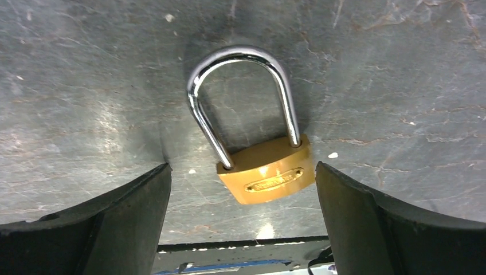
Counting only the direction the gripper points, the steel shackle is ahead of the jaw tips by 0.8 centimetres.
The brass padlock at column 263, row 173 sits 1.3 centimetres from the gripper's fingertips.
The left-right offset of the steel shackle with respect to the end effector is 0.3 centimetres to the left.
